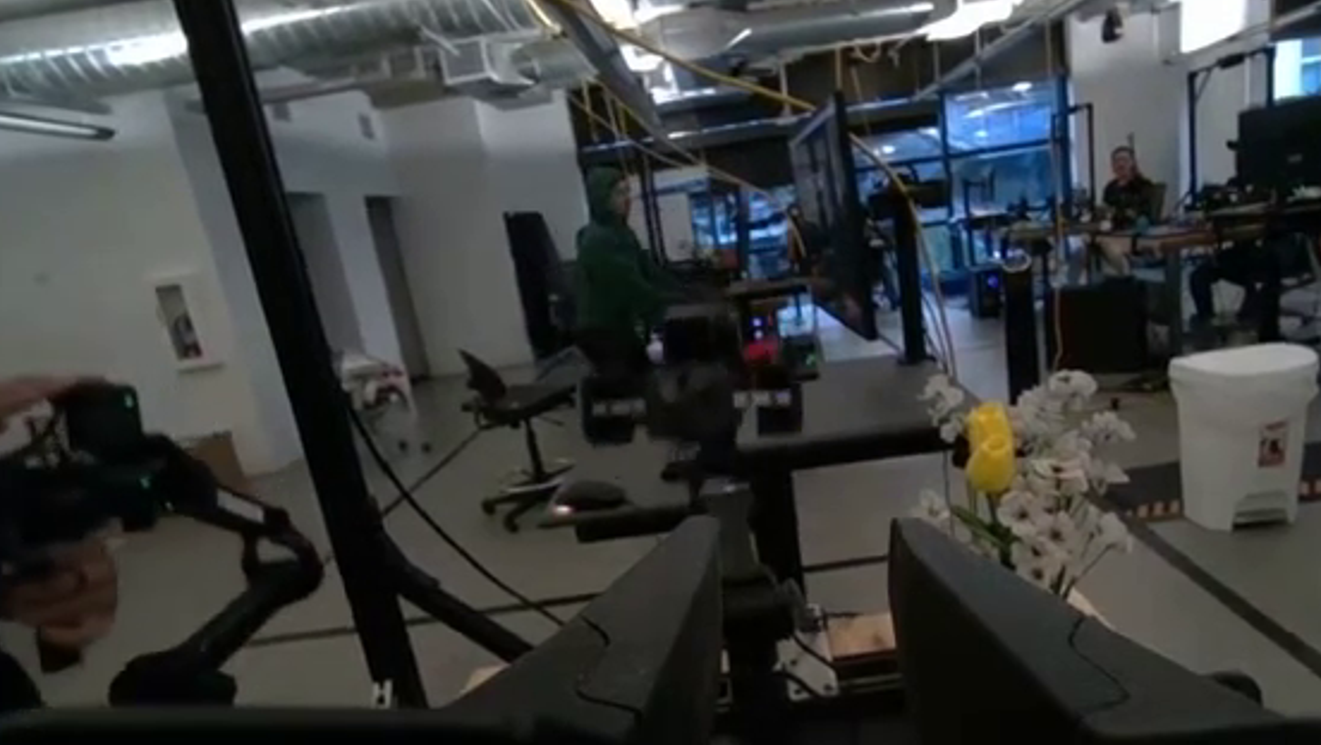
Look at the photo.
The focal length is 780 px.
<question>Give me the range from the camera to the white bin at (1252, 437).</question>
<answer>approximately 264 centimetres</answer>
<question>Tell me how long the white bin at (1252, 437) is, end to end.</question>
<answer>approximately 63 centimetres</answer>
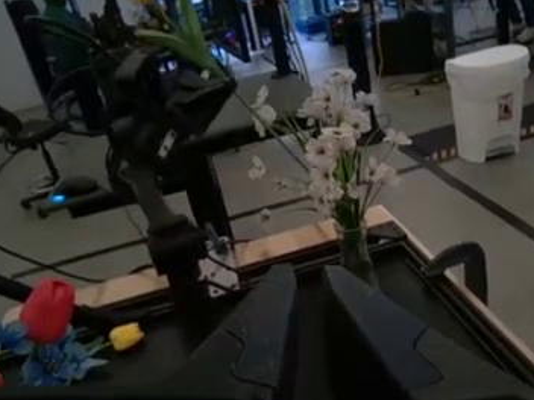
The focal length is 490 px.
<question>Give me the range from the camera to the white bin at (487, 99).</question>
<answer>approximately 277 centimetres</answer>
